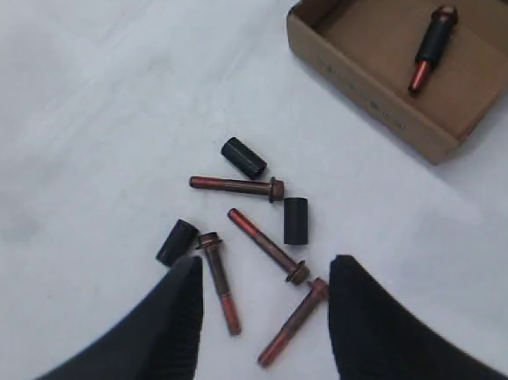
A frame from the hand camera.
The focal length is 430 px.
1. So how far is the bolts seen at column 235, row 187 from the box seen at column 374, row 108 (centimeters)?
About 12.3 cm.
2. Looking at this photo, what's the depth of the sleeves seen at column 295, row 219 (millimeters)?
About 313 mm.
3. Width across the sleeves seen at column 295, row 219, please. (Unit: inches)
About 0.7 in.
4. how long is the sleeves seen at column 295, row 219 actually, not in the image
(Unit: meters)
About 0.034 m.
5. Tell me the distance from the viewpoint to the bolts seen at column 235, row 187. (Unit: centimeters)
About 33.5 cm.
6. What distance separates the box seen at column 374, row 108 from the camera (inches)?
About 12.9 in.
